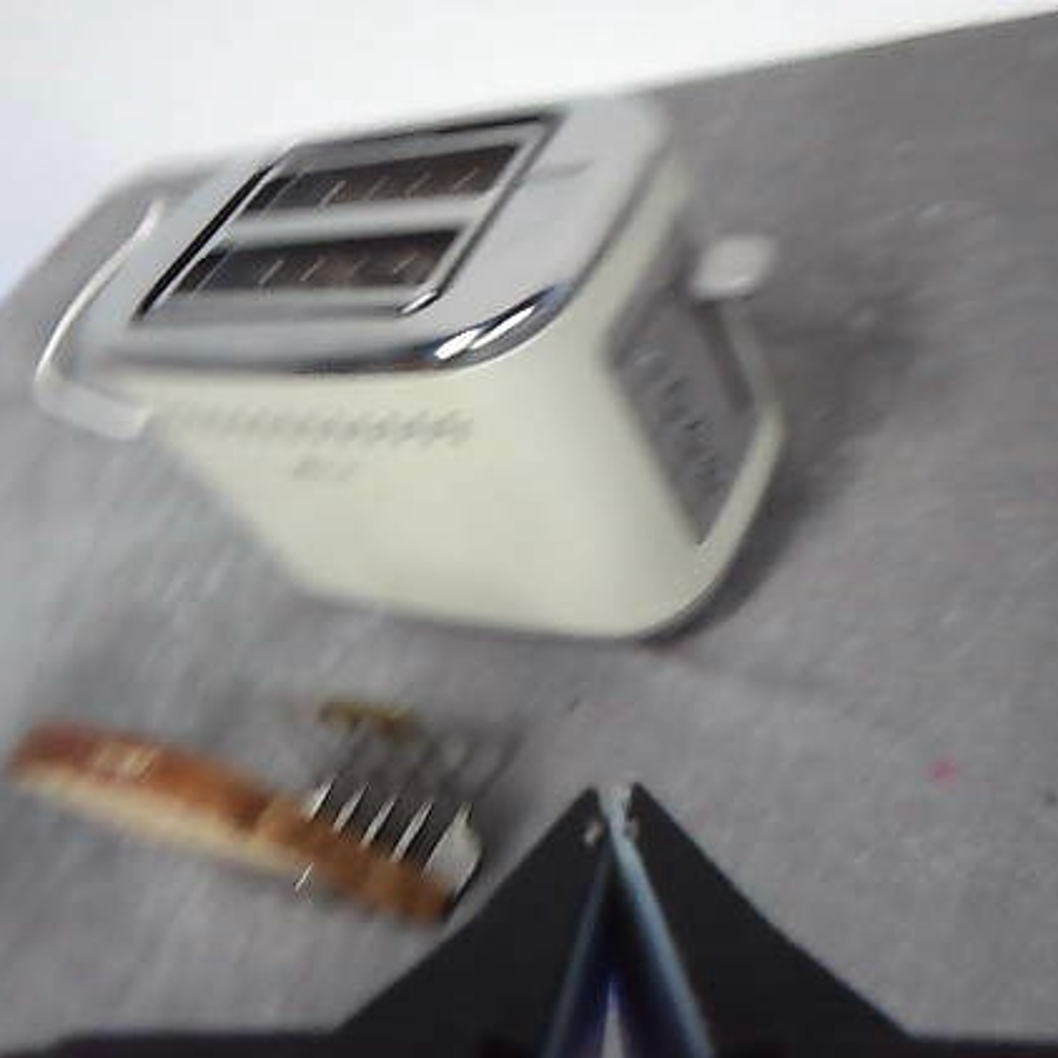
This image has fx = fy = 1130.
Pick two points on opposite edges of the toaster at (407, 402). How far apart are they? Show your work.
True span ≈ 20.6 cm
Endpoints: (392, 131), (420, 614)
Apparent span = √((420 - 392)² + (614 - 131)²) = 484 px
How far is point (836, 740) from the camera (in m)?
0.428
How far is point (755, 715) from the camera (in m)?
0.448
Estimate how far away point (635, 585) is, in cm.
44.7
